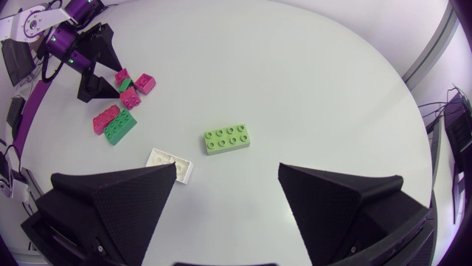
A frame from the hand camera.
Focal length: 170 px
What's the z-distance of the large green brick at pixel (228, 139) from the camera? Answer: 23.8 centimeters
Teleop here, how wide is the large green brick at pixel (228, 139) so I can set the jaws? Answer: 3.4 centimeters
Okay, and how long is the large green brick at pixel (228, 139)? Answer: 6.0 centimeters
